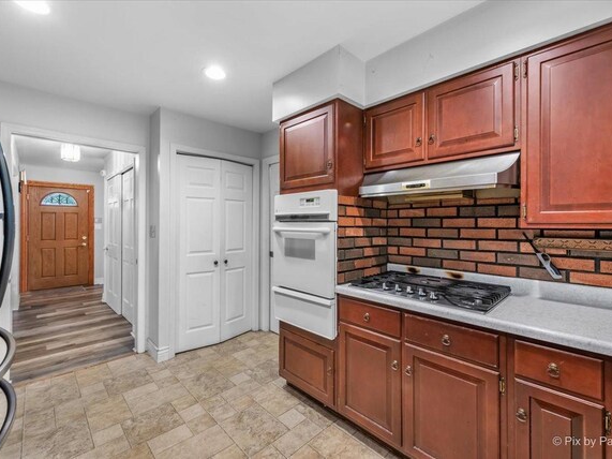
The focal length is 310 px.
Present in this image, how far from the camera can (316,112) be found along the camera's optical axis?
2146 mm

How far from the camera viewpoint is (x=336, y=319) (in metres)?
2.00

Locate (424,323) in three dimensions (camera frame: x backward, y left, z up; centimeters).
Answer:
(-157, -61, -48)

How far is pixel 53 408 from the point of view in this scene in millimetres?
2226

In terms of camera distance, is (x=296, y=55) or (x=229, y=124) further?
(x=229, y=124)

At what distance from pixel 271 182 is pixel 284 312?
1.78 m

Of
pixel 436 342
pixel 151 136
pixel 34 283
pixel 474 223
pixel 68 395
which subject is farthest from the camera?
pixel 34 283

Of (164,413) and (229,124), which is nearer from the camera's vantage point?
(164,413)

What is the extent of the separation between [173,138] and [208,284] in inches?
60.4

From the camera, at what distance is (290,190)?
7.75ft

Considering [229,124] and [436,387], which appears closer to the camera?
[436,387]

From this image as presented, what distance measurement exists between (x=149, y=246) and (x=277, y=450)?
225 centimetres

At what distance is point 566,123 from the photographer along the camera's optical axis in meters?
1.39

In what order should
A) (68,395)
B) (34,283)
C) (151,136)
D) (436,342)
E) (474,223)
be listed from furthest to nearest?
(34,283) > (151,136) > (68,395) > (474,223) > (436,342)

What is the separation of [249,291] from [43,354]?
2.10 m

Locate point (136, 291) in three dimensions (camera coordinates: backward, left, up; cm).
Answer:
(-316, 173, -63)

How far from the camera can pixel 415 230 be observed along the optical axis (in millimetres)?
2283

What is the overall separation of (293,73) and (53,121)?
2.09 metres

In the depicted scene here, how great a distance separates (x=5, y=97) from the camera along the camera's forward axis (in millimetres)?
2431

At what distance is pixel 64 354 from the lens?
3.12 meters

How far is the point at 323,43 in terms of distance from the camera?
1953mm

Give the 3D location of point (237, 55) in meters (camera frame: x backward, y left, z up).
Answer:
(-2.09, 0.46, 1.18)

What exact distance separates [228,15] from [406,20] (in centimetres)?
101
